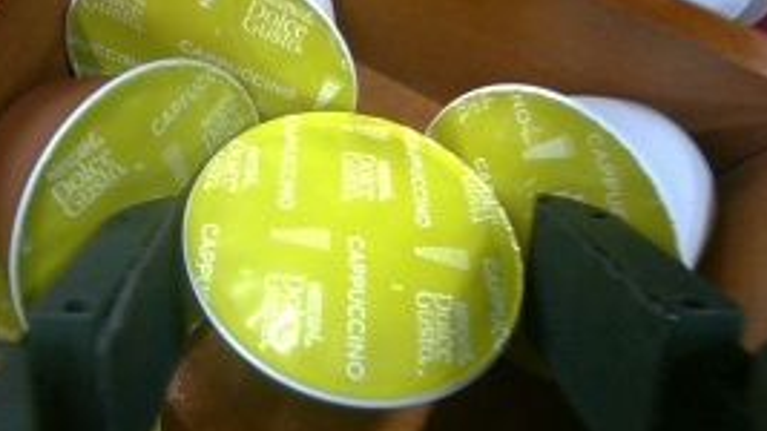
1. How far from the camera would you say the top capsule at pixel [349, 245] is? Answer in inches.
3.4 inches
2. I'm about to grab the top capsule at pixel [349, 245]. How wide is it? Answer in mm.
48 millimeters
